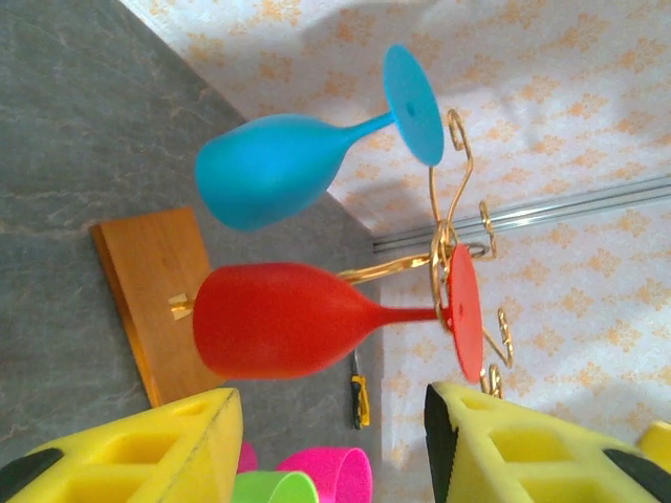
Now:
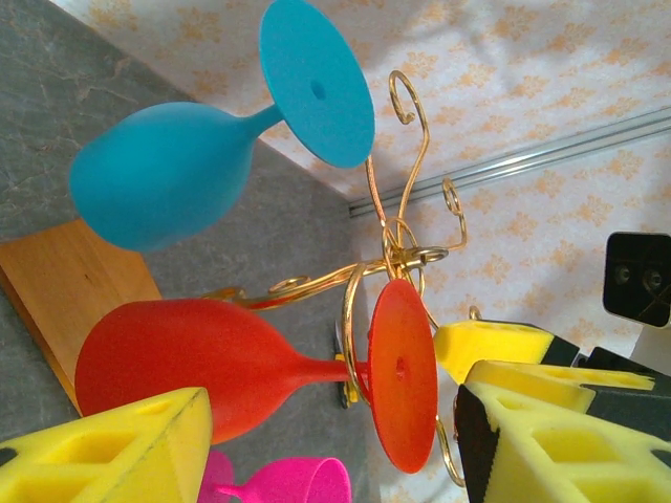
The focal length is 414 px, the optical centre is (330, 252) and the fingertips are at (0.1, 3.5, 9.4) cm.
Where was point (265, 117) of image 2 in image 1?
[368, 126]
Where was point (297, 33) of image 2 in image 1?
[402, 67]
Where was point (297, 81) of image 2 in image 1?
[400, 100]
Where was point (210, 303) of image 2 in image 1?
[299, 266]
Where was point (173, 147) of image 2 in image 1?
[291, 142]
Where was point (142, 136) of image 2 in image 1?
[266, 132]
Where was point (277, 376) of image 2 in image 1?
[354, 323]
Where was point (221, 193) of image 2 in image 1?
[318, 182]
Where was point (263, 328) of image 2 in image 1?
[345, 284]
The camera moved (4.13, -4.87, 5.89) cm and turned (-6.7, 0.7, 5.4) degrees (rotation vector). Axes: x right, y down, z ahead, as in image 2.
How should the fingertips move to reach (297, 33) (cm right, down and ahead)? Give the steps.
Match in image 1: (402, 67)
Lens distortion: small
Corrected for the turn = (402, 67) rotated by (6.7, -0.7, -5.4) degrees = (380, 0)
Shift in x = 380 − 297 = 83 px
Pixels from centre = 380 − 330 = 50 px
Depth = (focal length × move right − pixels from centre × move ahead) ÷ shift = (414 × 4.13 − 50 × 5.89) ÷ 83 = (1709.82 − 294.5) ÷ 83 = 1415.32 ÷ 83 = 17.1 cm
Right of the camera ≈ -1.4 cm
Down from the camera ≈ -9.2 cm
From the fingertips = (right, down, depth) − fingertips = (-1.4, -9.2, 17.1) − (0.1, 3.5, 9.4) = (-1.5, -12.7, 7.7) cm
Between the fingers? no
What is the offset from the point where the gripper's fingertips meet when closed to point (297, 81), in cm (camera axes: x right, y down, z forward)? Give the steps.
Match in image 1: (400, 100)
Lens distortion: small
Corrected for the turn = (400, 100) rotated by (6.7, -0.7, -5.4) degrees = (381, 37)
Shift in x = 381 − 297 = 84 px
Pixels from centre = 381 − 330 = 51 px
Depth = (focal length × move right − pixels from centre × move ahead) ÷ shift = (414 × 4.13 − 51 × 5.89) ÷ 84 = (1709.82 − 300.39) ÷ 84 = 1409.43 ÷ 84 = 16.8 cm
Right of the camera = (x − centre x) × depth ÷ focal length = (297 − 330) × 16.8 ÷ 414 = -1.3 cm
Down from the camera = (y − centre y) × depth ÷ focal length = (81 − 252) × 16.8 ÷ 414 = -6.9 cm
From the fingertips = (right, down, depth) − fingertips = (-1.3, -6.9, 16.8) − (0.1, 3.5, 9.4) = (-1.4, -10.4, 7.4) cm
Between the fingers? no
